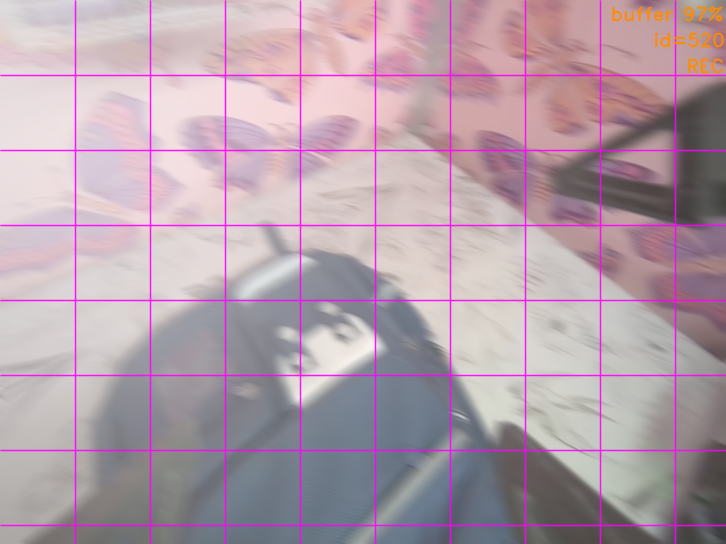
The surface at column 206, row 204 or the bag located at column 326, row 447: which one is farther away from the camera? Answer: the surface at column 206, row 204
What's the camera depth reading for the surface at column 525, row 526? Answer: approximately 0.085 meters
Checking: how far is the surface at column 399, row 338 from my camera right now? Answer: approximately 0.348 meters
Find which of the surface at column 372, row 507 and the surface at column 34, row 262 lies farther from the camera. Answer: the surface at column 34, row 262
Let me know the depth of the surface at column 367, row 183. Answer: approximately 0.664 meters
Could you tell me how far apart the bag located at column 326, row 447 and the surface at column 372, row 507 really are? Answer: approximately 0.059 meters
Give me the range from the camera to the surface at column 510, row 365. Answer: approximately 0.465 meters
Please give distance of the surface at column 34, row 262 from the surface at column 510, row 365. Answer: approximately 0.730 meters
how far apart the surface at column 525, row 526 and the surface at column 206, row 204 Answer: approximately 0.620 meters
